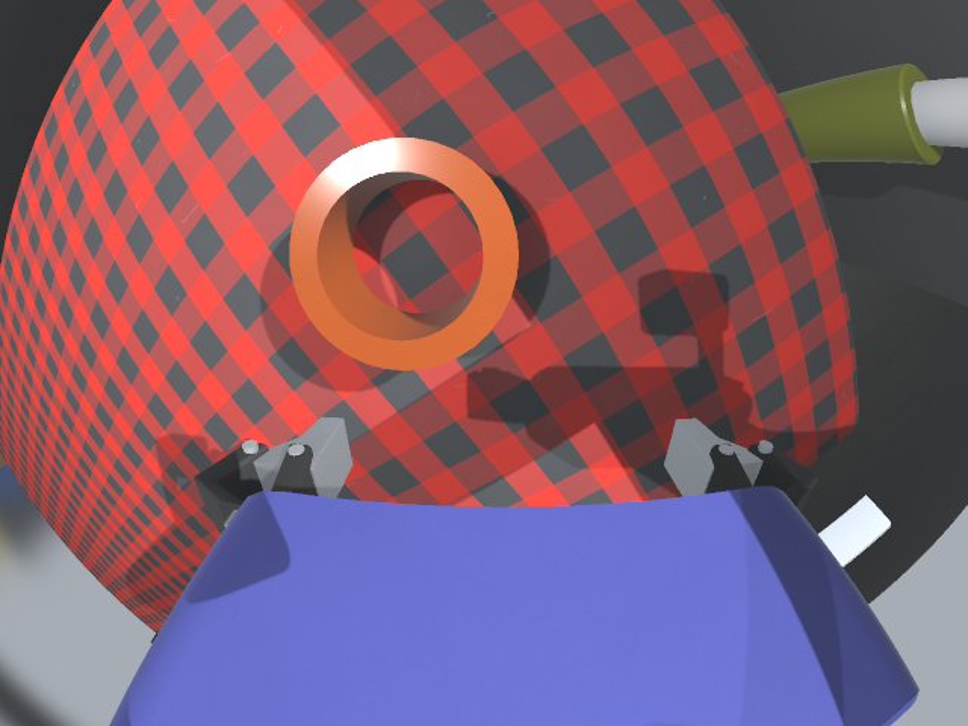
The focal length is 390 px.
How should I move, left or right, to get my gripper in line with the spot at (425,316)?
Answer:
left
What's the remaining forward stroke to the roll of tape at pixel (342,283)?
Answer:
0.091 m
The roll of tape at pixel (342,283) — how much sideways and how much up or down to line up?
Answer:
left: 0.083 m / up: 0.034 m
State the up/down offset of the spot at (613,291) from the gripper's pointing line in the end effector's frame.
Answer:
up: 0.026 m
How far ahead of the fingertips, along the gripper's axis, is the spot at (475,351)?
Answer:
0.117 m
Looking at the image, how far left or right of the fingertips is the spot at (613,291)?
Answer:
right: 0.063 m
